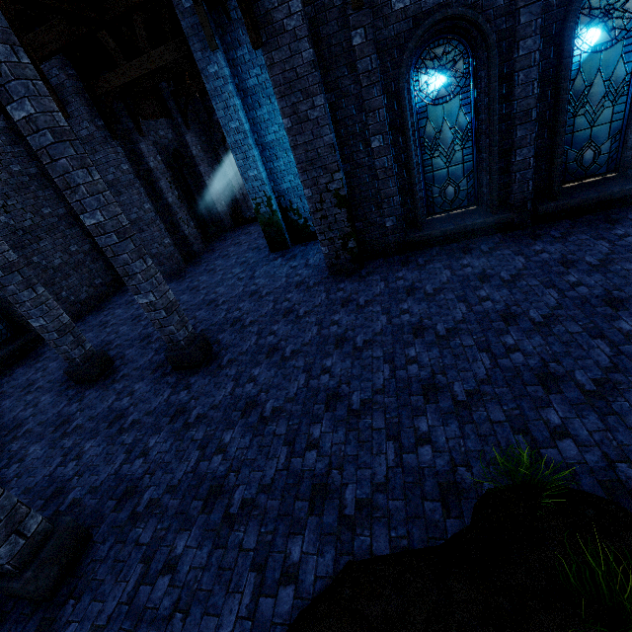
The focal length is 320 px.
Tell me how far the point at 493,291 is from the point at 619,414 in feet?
9.98

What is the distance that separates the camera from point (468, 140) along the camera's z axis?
7.50 metres

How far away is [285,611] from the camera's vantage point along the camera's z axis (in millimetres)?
3000

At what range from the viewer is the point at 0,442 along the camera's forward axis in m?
6.85

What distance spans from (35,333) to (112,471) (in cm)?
902

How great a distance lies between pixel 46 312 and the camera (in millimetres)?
7098

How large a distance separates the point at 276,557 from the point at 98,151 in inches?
538

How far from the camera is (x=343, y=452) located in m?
4.22

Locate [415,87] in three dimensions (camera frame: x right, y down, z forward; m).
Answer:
(2.23, -5.13, 7.10)

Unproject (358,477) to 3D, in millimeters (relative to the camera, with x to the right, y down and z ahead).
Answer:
(527, 1982, 3879)

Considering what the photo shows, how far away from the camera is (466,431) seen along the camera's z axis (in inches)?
156

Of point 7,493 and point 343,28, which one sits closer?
point 7,493

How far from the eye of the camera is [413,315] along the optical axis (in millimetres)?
6316

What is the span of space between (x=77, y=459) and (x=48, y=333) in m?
3.26

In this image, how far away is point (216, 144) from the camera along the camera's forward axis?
18781mm

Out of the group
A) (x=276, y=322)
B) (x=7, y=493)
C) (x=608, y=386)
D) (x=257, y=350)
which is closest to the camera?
(x=7, y=493)

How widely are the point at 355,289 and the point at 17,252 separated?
38.8ft

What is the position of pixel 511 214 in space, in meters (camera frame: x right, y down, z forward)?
(4.66, -2.42, 7.55)

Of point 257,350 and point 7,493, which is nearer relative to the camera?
point 7,493

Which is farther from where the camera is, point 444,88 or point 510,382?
point 444,88

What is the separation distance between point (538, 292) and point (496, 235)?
115 inches

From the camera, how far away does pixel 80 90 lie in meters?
10.6

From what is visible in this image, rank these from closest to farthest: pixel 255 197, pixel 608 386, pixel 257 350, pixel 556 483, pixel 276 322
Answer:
pixel 556 483 → pixel 608 386 → pixel 257 350 → pixel 276 322 → pixel 255 197
